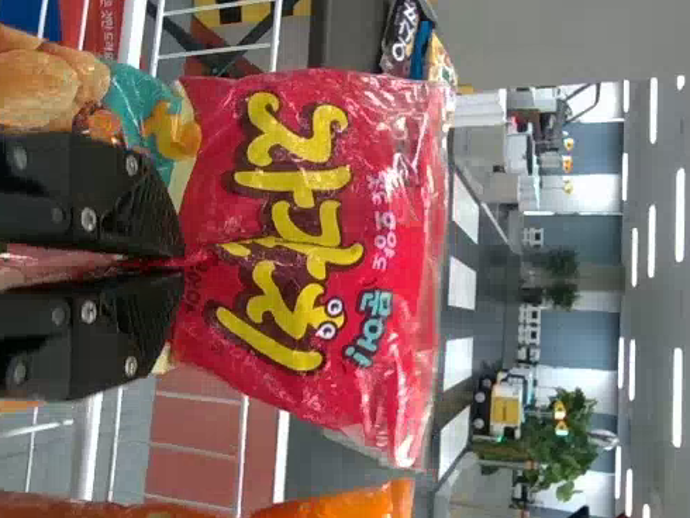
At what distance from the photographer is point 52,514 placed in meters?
0.217

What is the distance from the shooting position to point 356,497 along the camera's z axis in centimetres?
25.1

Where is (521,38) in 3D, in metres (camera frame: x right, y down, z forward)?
(0.590, -0.738, 1.822)

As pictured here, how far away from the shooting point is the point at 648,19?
164.0 centimetres

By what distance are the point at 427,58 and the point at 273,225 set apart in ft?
4.381

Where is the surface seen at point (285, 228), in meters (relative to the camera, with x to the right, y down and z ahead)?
(-0.019, -0.010, 0.177)

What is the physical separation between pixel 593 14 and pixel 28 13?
1744mm

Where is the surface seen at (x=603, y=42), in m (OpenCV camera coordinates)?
(0.858, -0.721, 1.798)

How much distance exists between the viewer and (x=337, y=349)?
0.173 metres

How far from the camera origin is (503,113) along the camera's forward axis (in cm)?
249.2

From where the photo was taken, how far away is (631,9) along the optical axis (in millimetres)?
1600

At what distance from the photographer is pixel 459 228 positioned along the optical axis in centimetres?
612.9

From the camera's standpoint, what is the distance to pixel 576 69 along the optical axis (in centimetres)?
200.1

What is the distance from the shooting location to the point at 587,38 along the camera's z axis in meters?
1.787

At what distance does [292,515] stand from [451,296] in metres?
5.773
